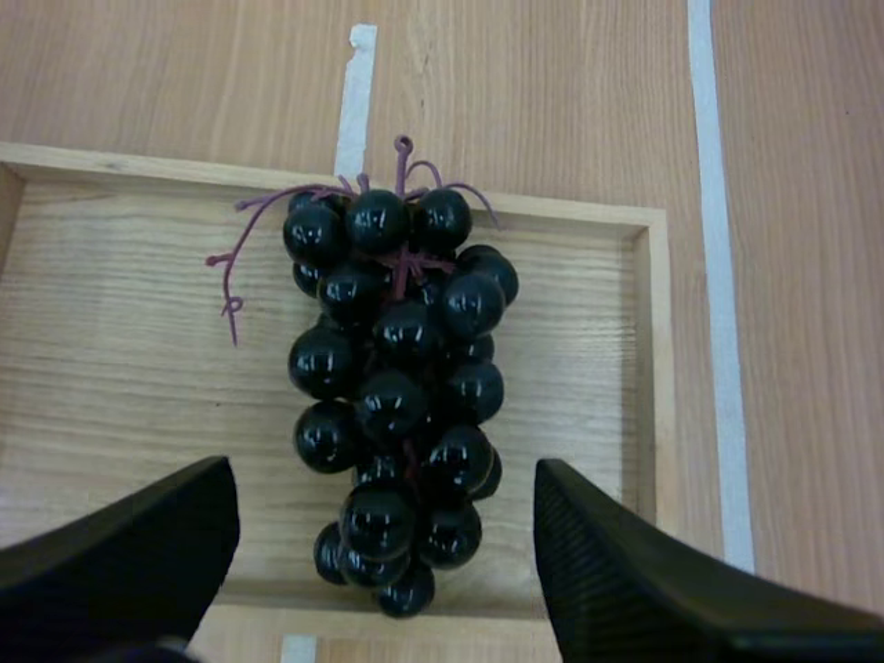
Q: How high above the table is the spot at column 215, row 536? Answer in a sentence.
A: Measured up from the table, the spot at column 215, row 536 is at 9.3 centimeters.
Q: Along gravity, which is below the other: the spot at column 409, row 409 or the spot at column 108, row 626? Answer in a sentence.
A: Of the spot at column 409, row 409 and the spot at column 108, row 626, the spot at column 409, row 409 is lower.
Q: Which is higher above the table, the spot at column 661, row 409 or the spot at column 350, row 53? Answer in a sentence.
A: Of the spot at column 661, row 409 and the spot at column 350, row 53, the spot at column 661, row 409 is higher.
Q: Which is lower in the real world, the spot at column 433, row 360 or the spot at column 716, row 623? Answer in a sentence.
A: The one that's lower is the spot at column 433, row 360.
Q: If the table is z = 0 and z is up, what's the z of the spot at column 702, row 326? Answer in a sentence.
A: The spot at column 702, row 326 is 0.0 centimeters above the table.
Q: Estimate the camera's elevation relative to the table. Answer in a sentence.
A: The camera is 21.1 centimeters above the table.
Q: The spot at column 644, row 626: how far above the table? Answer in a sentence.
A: Relative to the table, the height of the spot at column 644, row 626 is 14.3 centimeters.
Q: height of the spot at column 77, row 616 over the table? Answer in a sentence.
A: Relative to the table, the height of the spot at column 77, row 616 is 13.3 centimeters.
